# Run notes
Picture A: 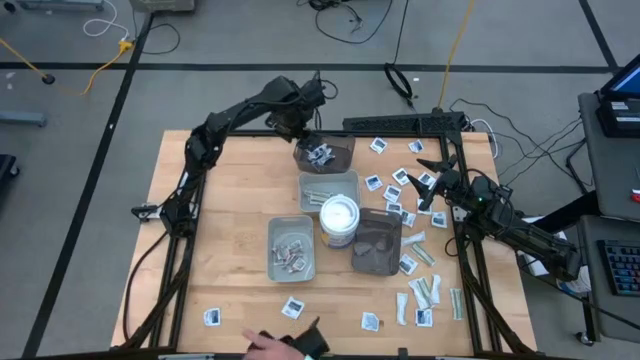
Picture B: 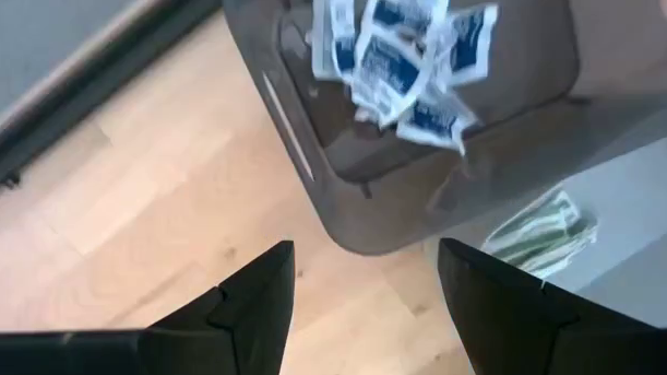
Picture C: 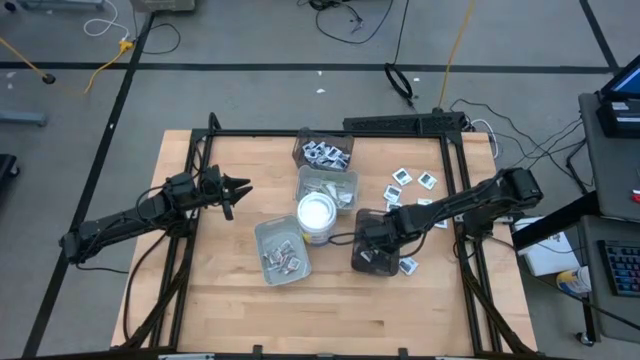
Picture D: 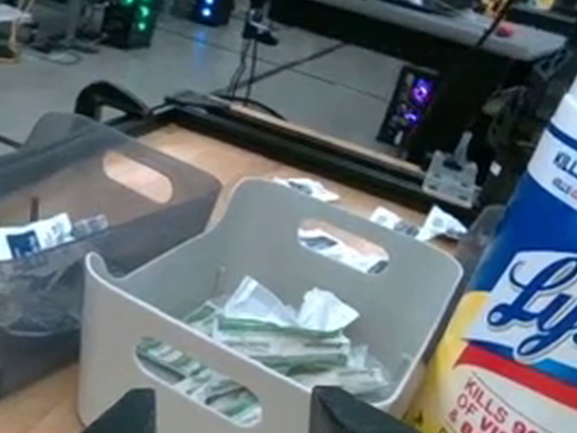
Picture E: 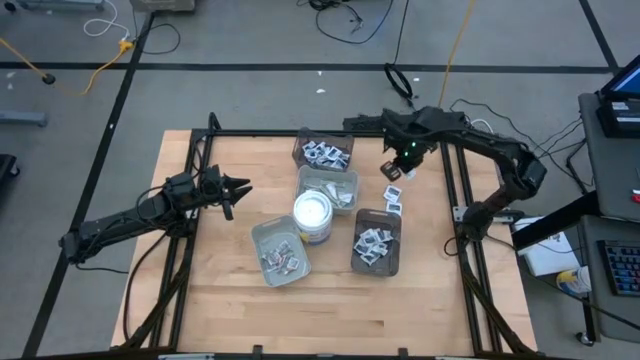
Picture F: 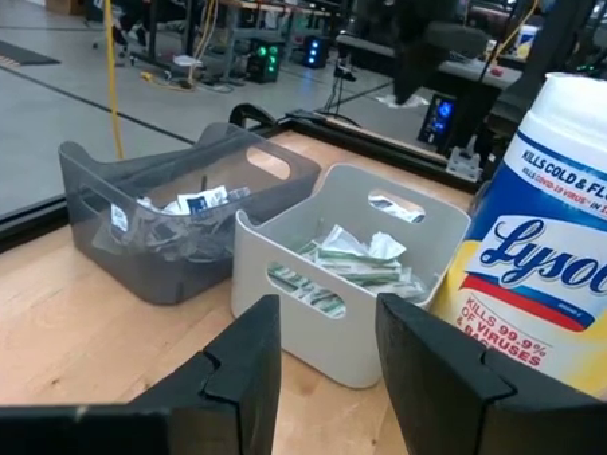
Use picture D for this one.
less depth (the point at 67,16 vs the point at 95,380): the point at 95,380
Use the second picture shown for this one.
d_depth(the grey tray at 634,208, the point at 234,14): 0.057 meters
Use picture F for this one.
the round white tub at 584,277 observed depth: 0.205 meters
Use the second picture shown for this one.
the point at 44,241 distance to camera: 0.243 meters
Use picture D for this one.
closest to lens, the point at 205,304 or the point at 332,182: the point at 205,304
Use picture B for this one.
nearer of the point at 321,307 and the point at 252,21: the point at 252,21
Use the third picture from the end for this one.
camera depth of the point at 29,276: 0.277 meters
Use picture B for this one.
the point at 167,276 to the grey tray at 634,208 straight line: 0.348 meters
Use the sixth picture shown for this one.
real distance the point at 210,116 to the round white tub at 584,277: 3.063 meters
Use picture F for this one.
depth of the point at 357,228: 0.435 meters
